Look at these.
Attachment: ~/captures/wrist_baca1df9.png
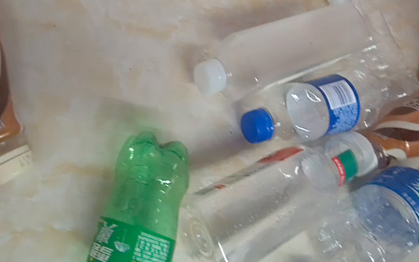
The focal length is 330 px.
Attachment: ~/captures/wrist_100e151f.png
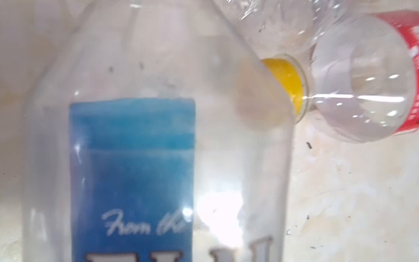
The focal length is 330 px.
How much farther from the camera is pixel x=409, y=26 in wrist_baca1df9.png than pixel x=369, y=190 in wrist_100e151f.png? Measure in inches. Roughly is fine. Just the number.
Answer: 11
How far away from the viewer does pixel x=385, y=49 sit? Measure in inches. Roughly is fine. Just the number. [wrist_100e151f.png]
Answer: 6
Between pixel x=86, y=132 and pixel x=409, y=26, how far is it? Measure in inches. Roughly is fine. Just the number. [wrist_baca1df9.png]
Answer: 19
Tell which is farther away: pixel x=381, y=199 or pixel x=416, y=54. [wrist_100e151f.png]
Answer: pixel x=381, y=199
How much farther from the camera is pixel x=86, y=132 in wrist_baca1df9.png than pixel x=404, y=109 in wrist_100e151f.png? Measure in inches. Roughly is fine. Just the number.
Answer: 5
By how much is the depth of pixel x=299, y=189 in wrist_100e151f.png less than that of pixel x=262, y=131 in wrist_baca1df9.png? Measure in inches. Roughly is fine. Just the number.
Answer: 4
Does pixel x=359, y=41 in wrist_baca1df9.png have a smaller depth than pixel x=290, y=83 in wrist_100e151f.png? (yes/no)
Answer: No.
